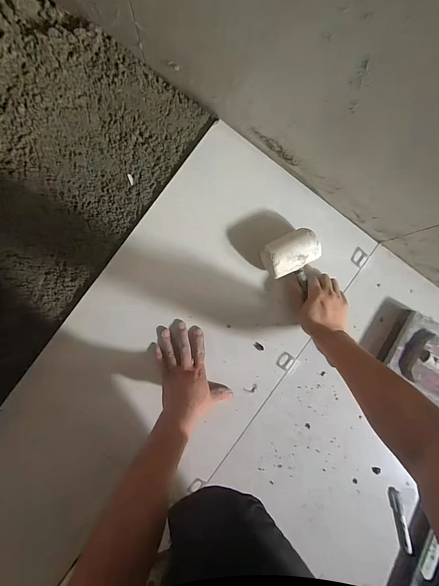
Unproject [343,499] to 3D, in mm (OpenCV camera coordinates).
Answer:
(257, 427, 617)

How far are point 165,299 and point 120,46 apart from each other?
0.513m

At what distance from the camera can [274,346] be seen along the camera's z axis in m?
0.609

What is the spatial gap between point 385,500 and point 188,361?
1.680 feet

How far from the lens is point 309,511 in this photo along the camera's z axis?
2.009 feet

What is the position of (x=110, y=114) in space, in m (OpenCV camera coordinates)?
(-0.218, -0.357, 0.596)

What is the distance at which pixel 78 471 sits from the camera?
68.6 cm

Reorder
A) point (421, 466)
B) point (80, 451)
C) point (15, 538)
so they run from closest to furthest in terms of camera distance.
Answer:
point (421, 466) → point (15, 538) → point (80, 451)

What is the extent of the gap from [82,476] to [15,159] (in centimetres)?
70.2

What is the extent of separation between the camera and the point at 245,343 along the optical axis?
605 millimetres

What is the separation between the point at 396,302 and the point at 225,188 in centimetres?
42.7

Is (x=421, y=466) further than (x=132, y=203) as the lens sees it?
No

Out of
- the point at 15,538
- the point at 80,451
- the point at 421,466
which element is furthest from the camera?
the point at 80,451

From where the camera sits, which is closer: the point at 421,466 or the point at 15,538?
the point at 421,466

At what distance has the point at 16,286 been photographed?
581 millimetres

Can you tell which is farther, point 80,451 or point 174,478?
point 80,451

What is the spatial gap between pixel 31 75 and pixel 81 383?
657 mm

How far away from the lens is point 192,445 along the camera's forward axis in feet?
1.963

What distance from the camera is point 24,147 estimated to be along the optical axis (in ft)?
1.933

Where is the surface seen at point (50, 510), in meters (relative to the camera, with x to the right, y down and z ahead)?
(-0.360, 0.461, 0.633)

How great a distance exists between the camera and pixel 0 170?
1.921 ft

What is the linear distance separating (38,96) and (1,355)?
513mm

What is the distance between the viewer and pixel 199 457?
1.963ft
